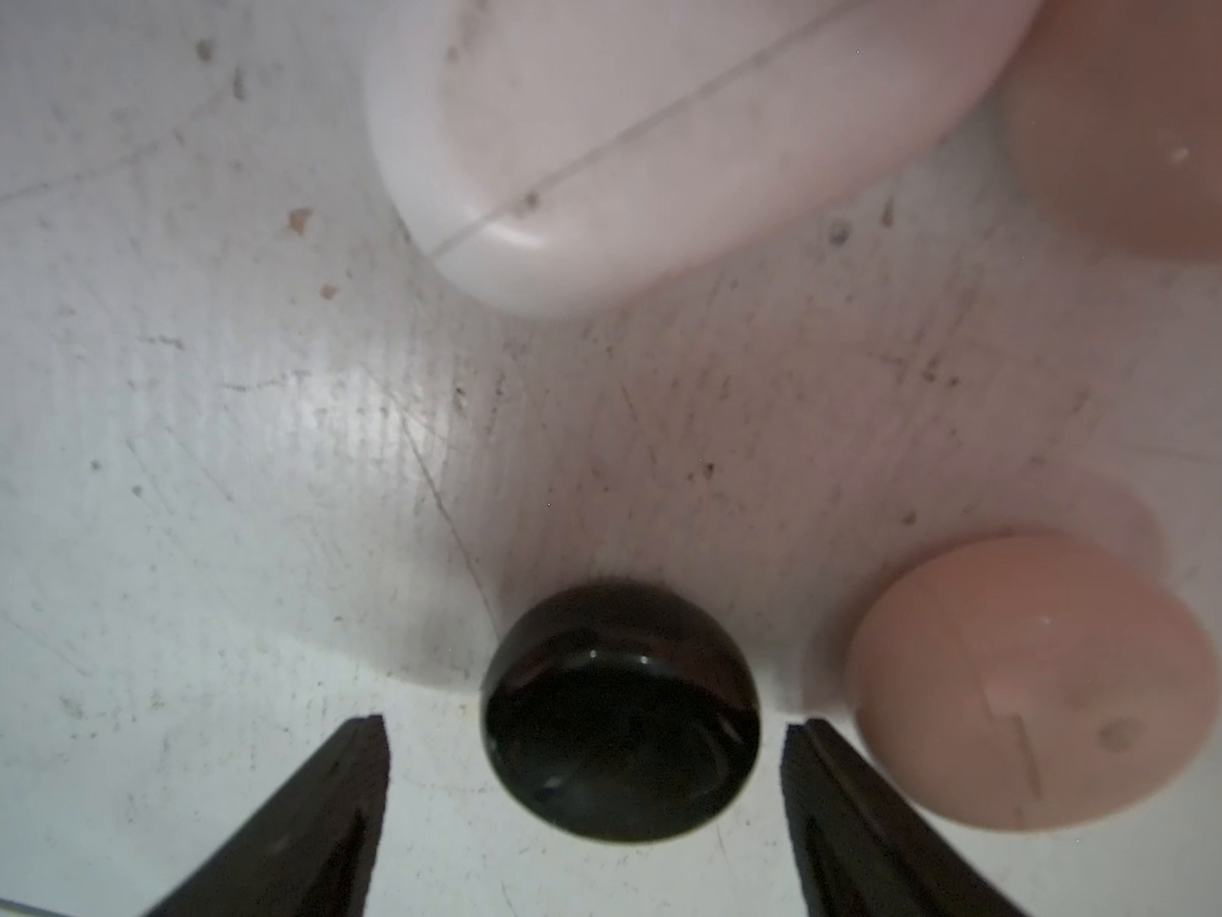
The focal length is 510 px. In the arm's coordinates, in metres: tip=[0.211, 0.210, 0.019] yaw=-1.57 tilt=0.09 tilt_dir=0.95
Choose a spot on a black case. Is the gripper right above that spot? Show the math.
Black case: at (621, 714)
Going straight down, the gripper lands at: (599, 750)
Error right in the picture ≈ 0.004 m
Error up in the picture ≈ 0.015 m
Picture right, in the arm's axes = (cos(yaw), sin(yaw)) = (cos(-1.57), sin(-1.57)) = (0.001, -1.000)
Picture up, in the arm's axes = (-sin(yaw), cos(yaw)) = (1.000, 0.001)
Move = error right · picture right + error up · picture up = 0.004 · (0.001, -1.000) + 0.015 · (1.000, 0.001) = (0.015, -0.004) m
Goal = tip + move = (0.211, 0.210) + (0.015, -0.004) = (0.226, 0.206) m
Length of the move = √(0.015² + (-0.004)²) = 0.016 m
Lined up (within 0.02 m)? 0.016 < 0.02, so yes
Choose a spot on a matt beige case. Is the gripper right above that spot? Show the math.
Matt beige case: at (1030, 682)
Going straight down, the gripper lands at: (599, 750)
Error right in the picture ≈ 0.063 m
Error up in the picture ≈ 0.027 m
Picture right, in the arm's axes = (cos(yaw), sin(yaw)) = (cos(-1.57), sin(-1.57)) = (0.001, -1.000)
Picture up, in the arm's axes = (-sin(yaw), cos(yaw)) = (1.000, 0.001)
Move = error right · picture right + error up · picture up = 0.063 · (0.001, -1.000) + 0.027 · (1.000, 0.001) = (0.027, -0.063) m
Goal = tip + move = (0.211, 0.210) + (0.027, -0.063) = (0.238, 0.147) m
Length of the move = √(0.027² + (-0.063)²) = 0.069 m
Lined up (within 0.02 m)? 0.069 ≥ 0.02, so no
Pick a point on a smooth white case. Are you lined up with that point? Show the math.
Smooth white case: at (664, 134)
Going straight down, the gripper lands at: (599, 750)
Error right in the picture ≈ 0.006 m
Error up in the picture ≈ 0.090 m
Picture right, in the arm's axes = (cos(yaw), sin(yaw)) = (cos(-1.57), sin(-1.57)) = (0.001, -1.000)
Picture up, in the arm's axes = (-sin(yaw), cos(yaw)) = (1.000, 0.001)
Move = error right · picture right + error up · picture up = 0.006 · (0.001, -1.000) + 0.090 · (1.000, 0.001) = (0.090, -0.006) m
Goal = tip + move = (0.211, 0.210) + (0.090, -0.006) = (0.301, 0.204) m
Length of the move = √(0.090² + (-0.006)²) = 0.090 m
Lined up (within 0.02 m)? 0.090 ≥ 0.02, so no
